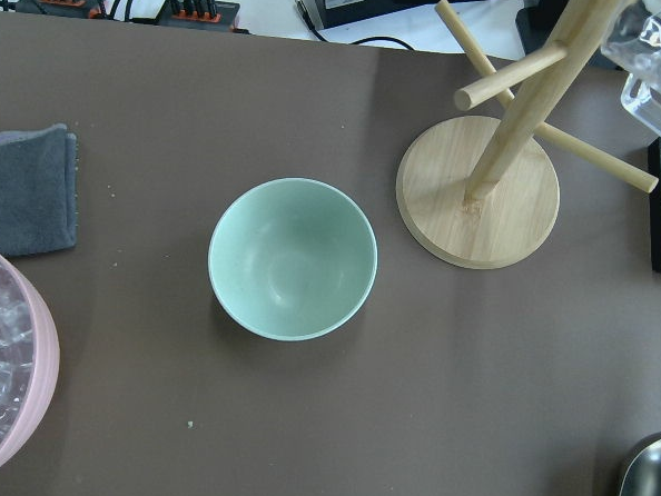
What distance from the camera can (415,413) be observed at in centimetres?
43.0

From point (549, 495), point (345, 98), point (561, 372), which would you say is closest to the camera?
point (549, 495)

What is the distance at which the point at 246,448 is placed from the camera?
1.394 feet

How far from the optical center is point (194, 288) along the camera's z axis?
46.3 centimetres

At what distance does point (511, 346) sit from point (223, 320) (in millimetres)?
253

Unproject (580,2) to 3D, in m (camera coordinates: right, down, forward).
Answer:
(0.119, -0.117, 0.243)

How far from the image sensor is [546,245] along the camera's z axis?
18.43 inches

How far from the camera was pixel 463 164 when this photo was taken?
0.478 metres

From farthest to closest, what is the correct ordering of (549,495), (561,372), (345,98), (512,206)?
(345,98), (512,206), (561,372), (549,495)

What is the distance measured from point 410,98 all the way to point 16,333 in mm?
398

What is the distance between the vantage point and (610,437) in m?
0.422

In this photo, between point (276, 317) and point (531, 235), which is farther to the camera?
point (531, 235)

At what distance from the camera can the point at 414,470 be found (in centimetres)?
41.8

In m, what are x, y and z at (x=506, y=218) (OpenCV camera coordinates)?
(0.160, -0.027, 0.463)

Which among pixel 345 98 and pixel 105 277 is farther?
pixel 345 98

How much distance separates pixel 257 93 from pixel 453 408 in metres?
0.349

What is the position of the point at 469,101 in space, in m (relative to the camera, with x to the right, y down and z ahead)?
(0.062, -0.066, 0.230)

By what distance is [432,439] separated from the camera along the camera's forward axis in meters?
0.424

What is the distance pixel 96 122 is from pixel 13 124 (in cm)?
8.1

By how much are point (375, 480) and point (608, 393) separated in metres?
0.211

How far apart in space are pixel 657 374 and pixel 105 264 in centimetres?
49.5

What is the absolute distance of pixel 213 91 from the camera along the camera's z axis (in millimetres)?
518

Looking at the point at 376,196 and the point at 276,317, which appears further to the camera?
the point at 376,196
